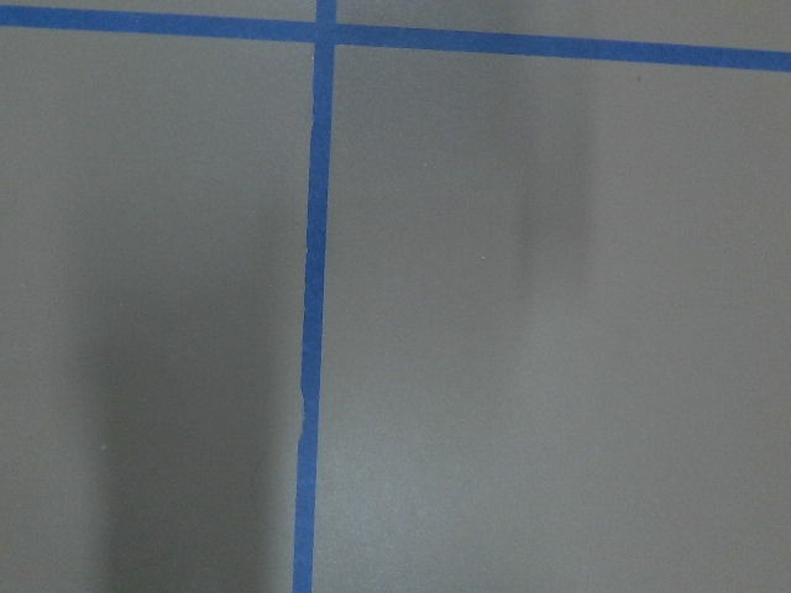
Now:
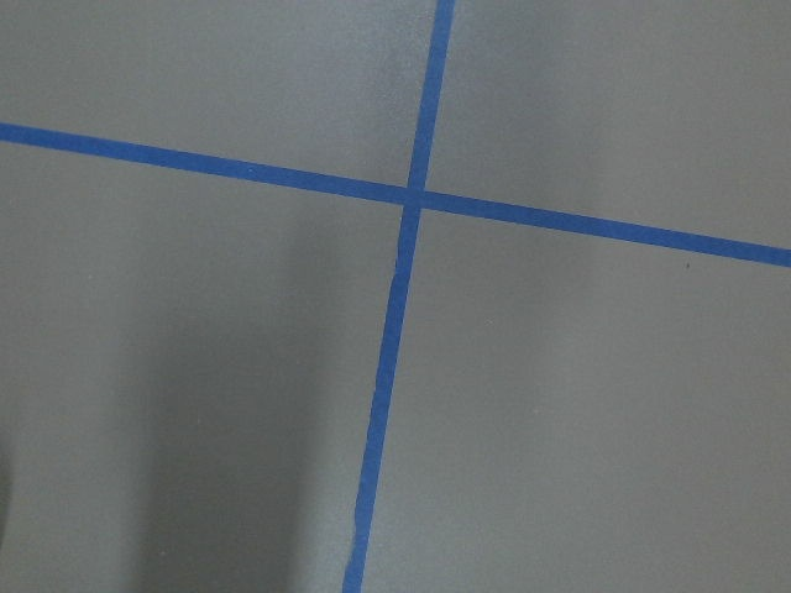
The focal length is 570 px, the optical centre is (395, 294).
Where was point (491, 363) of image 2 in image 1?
[430, 210]
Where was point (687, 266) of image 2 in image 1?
[637, 79]
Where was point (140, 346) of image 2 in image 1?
[46, 232]
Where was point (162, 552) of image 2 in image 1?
[105, 445]
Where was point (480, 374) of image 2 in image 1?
[419, 223]
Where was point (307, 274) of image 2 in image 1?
[216, 133]
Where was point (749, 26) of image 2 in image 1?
out of view
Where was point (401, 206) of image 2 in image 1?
[311, 45]
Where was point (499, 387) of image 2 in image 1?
[442, 235]
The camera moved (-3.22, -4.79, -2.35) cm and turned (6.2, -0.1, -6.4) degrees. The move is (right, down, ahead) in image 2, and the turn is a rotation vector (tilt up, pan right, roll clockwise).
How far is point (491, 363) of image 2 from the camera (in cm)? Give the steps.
In image 1: (430, 210)
Lens distortion: small
Corrected for the turn = (430, 210) rotated by (-6.2, 0.1, 6.4) degrees = (436, 277)
Shift in y = 277 - 363 = -86 px
Pixels from centre = 277 - 294 = -17 px
Depth = (focal length * move down - pixels from centre * move ahead) / shift = (570 * (-4.79) - (-17) * (-2.35)) / (-86) = (-2730.3 - 39.95) / (-86) = -2770.25 / (-86) = 32.2 cm
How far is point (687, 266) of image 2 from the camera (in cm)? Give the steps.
In image 1: (637, 79)
Lens distortion: small
Corrected for the turn = (637, 79) rotated by (-6.2, 0.1, 6.4) degrees = (649, 174)
Shift in y = 174 - 266 = -92 px
Pixels from centre = 174 - 294 = -120 px
Depth = (focal length * move down - pixels from centre * move ahead) / shift = (570 * (-4.79) - (-120) * (-2.35)) / (-92) = (-2730.3 - 282) / (-92) = -3012.3 / (-92) = 32.7 cm
